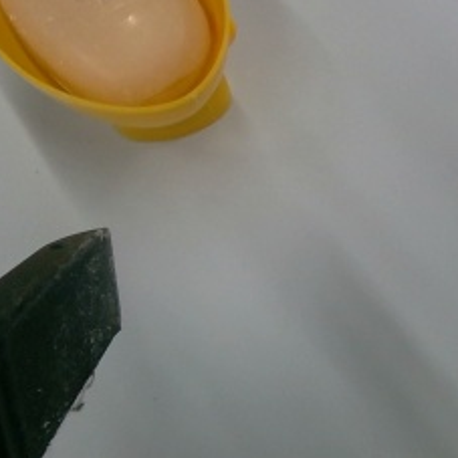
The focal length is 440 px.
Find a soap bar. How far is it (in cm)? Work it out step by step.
Position in the image: (113, 35)
Endpoints: (23, 42), (208, 42)
Apparent size = 208 − 23 = 185 px
Real size ≈ 6.0 cm
Distance from the camera = focal length × real size ÷ apparent size = 440 × 6.0 ÷ 185 = 14.3 cm
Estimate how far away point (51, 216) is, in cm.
17.0
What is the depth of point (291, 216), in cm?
16.8
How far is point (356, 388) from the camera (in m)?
0.149
